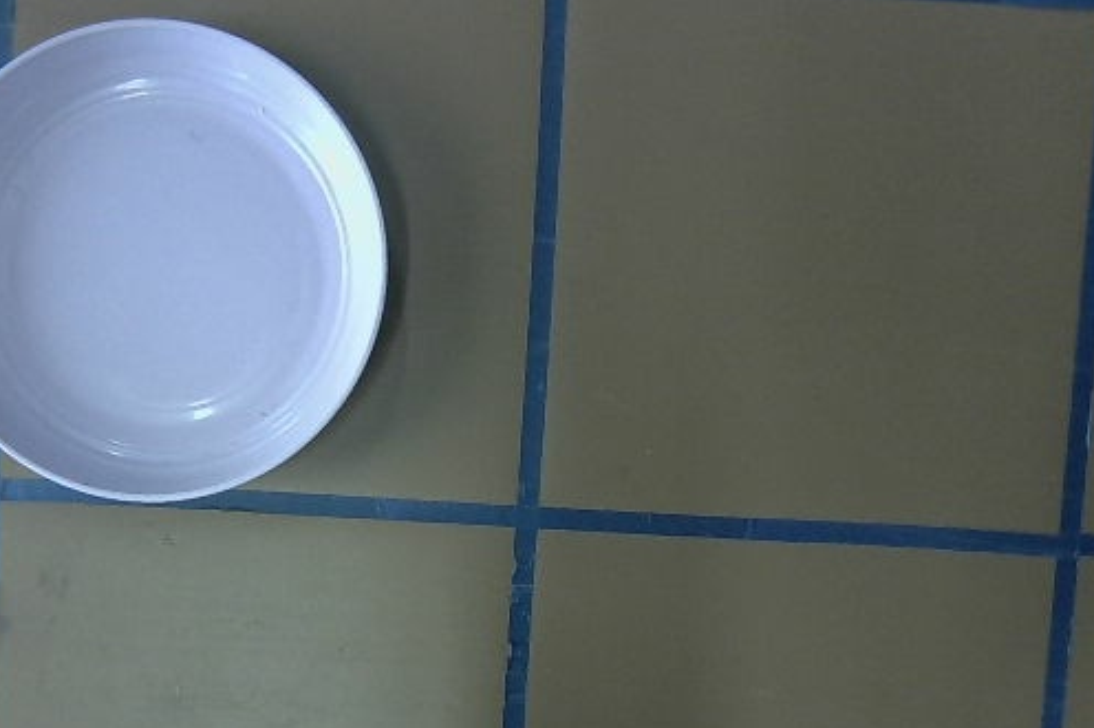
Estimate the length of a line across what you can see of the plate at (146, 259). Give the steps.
True span ≈ 19.9 cm
Edge pixels: (148, 20), (148, 501)
Apparent span = 501 − 20 = 481 px
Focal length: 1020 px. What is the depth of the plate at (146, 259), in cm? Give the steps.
Depth = focal length × true span / apparent span = 1020 × 19.9 / 481 = 42.2 cm
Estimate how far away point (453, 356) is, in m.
0.449
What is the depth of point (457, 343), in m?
0.449
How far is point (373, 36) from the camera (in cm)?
44.3
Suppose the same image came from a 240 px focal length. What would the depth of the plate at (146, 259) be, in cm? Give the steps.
Depth = focal length × true span / apparent span = 240 × 19.9 / 481 = 9.9 cm
